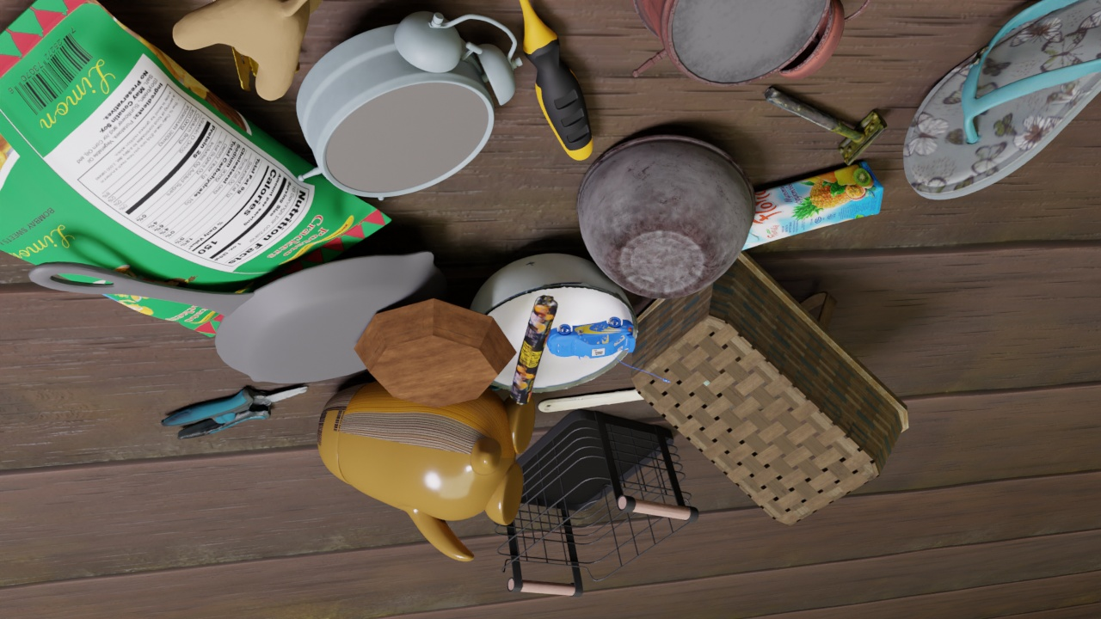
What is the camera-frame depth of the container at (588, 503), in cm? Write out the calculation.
Edge pixels: (517, 514), (698, 514)
Actual size parallel to the image plane ≈ 22.3 cm
Size in the image = 698 − 517 = 181 px
Focal length ≈ 790 px
Distance = focal length × actual size / size in the image = 790 × 22.3 / 181 = 97.3 cm
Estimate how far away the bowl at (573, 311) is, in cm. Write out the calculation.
Edge pixels: (513, 261), (600, 376)
Actual size parallel to the image plane ≈ 12.9 cm
Size in the image = √((600 − 513)² + (376 − 261)²) = 144 px
Distance = focal length × actual size / size in the image = 790 × 12.9 / 144 = 70.8 cm
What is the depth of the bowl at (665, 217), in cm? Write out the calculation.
Edge pixels: (577, 214), (754, 214)
Actual size parallel to the image plane ≈ 14.1 cm
Size in the image = 754 − 577 = 177 px
Distance = focal length × actual size / size in the image = 790 × 14.1 / 177 = 62.9 cm
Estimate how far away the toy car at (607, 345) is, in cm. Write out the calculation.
Edge pixels: (546, 349), (666, 378)
Actual size parallel to the image plane ≈ 10.3 cm
Size in the image = √((666 − 546)² + (378 − 349)²) = 123 px
Distance = focal length × actual size / size in the image = 790 × 10.3 / 123 = 66.2 cm
